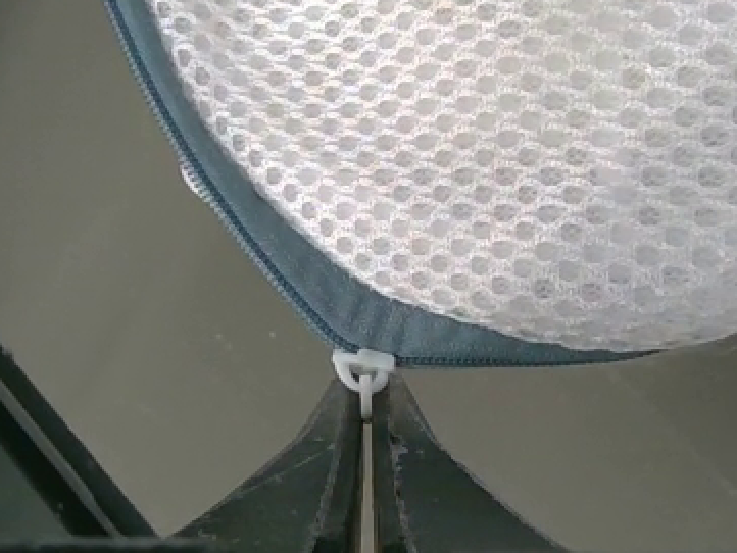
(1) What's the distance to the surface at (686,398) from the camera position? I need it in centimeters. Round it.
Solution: 21 centimeters.
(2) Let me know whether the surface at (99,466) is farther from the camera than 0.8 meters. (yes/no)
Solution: No.
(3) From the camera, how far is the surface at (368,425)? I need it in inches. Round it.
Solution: 5 inches.
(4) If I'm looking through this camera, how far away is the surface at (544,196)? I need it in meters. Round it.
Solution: 0.11 meters.
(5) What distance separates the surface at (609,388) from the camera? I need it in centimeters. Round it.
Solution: 22 centimeters.
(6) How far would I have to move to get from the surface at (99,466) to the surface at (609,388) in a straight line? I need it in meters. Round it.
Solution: 0.22 meters.
